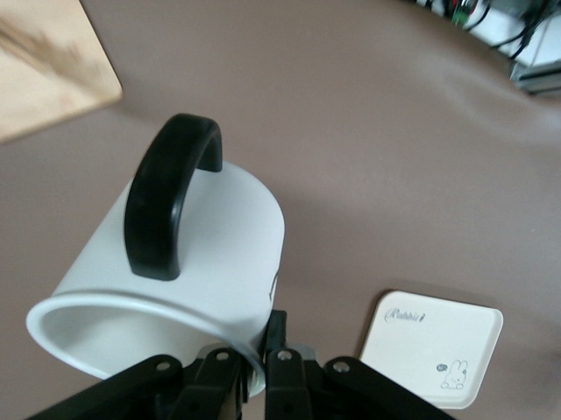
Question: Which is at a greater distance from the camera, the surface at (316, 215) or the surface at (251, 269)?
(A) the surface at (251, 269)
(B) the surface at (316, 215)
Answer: B

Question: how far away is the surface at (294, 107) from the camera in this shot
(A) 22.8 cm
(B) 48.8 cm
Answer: B

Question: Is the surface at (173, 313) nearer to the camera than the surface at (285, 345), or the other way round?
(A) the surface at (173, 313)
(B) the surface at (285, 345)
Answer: A

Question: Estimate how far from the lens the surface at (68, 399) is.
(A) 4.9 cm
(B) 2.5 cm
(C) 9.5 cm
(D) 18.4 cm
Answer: C

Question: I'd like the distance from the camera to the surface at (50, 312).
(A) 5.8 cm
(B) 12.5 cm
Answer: B

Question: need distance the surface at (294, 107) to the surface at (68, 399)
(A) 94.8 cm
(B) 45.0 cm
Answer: B

